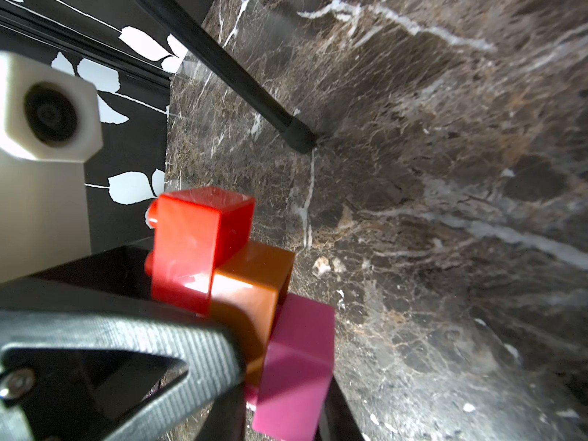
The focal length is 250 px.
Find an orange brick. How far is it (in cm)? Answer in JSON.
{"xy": [250, 280], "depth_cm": 7.0}
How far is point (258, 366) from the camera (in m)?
0.075
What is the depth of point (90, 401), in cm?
8.4
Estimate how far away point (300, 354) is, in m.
0.071
